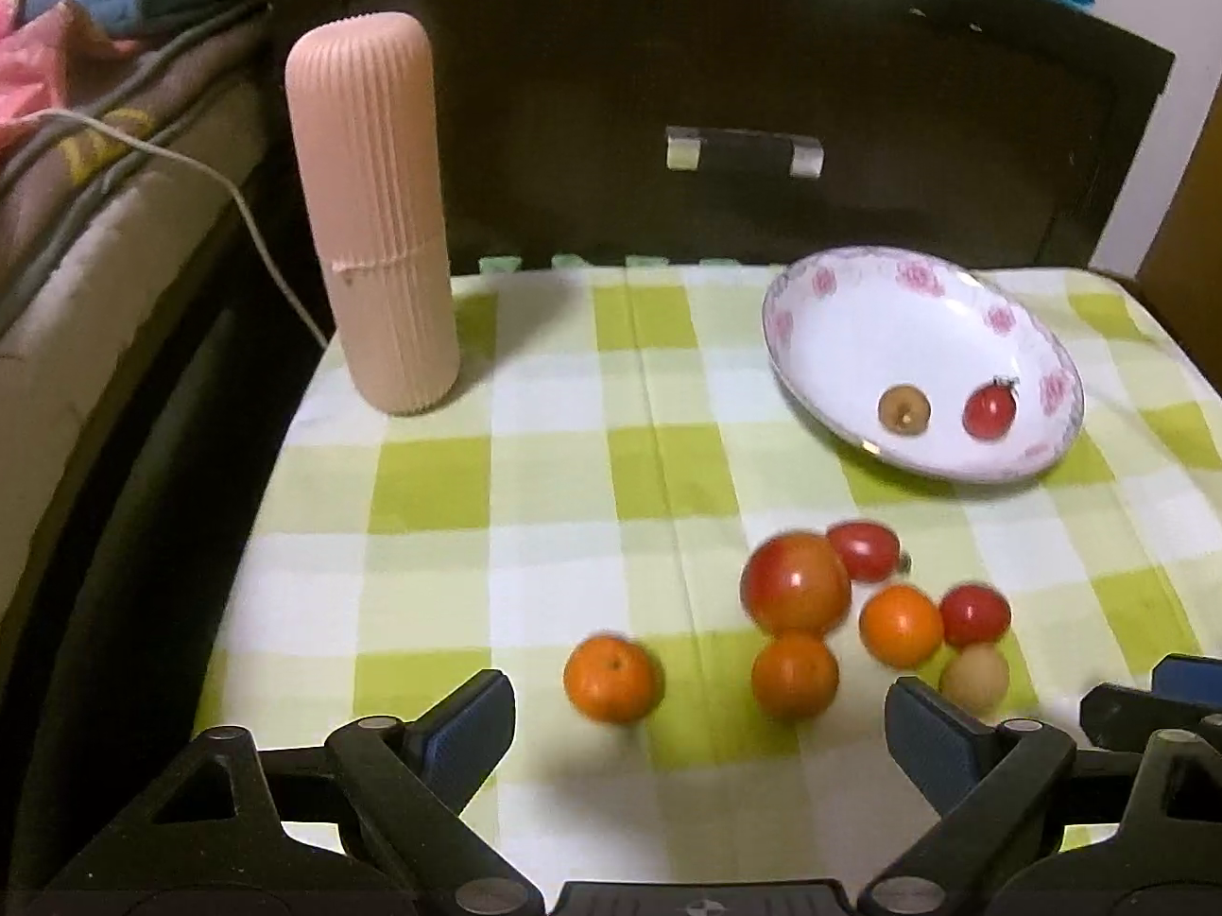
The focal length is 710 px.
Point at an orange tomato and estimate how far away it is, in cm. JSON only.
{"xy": [897, 625], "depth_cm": 26.5}
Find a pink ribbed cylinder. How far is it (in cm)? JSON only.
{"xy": [362, 74], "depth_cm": 18.9}
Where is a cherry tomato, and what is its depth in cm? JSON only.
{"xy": [976, 616], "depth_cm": 26.8}
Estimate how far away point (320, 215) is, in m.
0.23
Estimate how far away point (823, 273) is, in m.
0.39
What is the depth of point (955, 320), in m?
0.41
